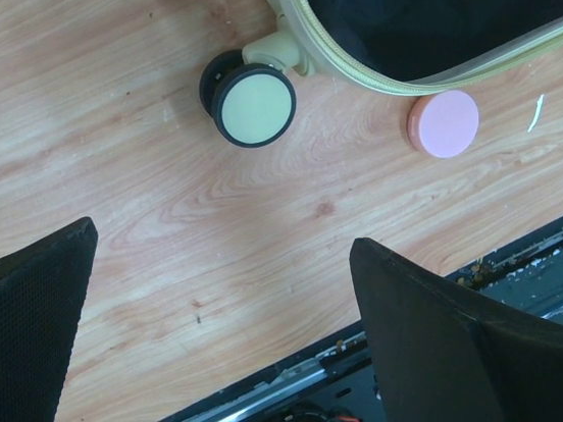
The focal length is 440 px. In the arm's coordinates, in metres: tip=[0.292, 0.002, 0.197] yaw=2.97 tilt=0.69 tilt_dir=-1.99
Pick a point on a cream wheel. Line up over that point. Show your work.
Cream wheel: at (252, 109)
Going straight down, the gripper lands at: (177, 156)
Offset right in the picture ≈ 0.043 m
Offset up in the picture ≈ 0.037 m
Picture right, in the arm's axes = (cos(yaw), sin(yaw)) = (cos(2.97), sin(2.97)) = (-0.985, 0.171)
Picture up, in the arm's axes = (-sin(yaw), cos(yaw)) = (-0.171, -0.985)
Move = offset right * picture right + offset up * picture up = 0.043 * (-0.985, 0.171) + 0.037 * (-0.171, -0.985) = (-0.049, -0.029) m
New position = tip + move = (0.292, 0.002) + (-0.049, -0.029) = (0.243, -0.027) m
Length of the move = sqrt((-0.049)^2 + (-0.029)^2) = 0.057 m
Lined up before the move (within 0.02 m)? 0.057 >= 0.02, so no
